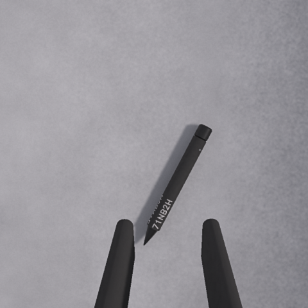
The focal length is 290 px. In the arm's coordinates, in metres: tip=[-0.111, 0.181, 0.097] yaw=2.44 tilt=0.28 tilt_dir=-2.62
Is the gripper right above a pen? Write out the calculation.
Pen: pixel (177, 181)
Where the gripper would land: (155, 187)
Error right in the image ≈ 0.016 m
Error up in the image ≈ 0.006 m
Image right, in the arm's axes = (cos(yaw), sin(yaw)) = (cos(2.44), sin(2.44)) = (-0.764, 0.645)
Image up, in the arm's axes = (-sin(yaw), cos(yaw)) = (-0.645, -0.764)
Move = error right × image right + error up × image up = 0.016 × (-0.764, 0.645) + 0.006 × (-0.645, -0.764) = (-0.016, 0.006) m
Target = tip + move = (-0.111, 0.181) + (-0.016, 0.006) = (-0.127, 0.187) m
Length of the move = √((-0.016)² + 0.006²) = 0.017 m
Lined up (within 0.02 m)? 0.017 < 0.02, so yes
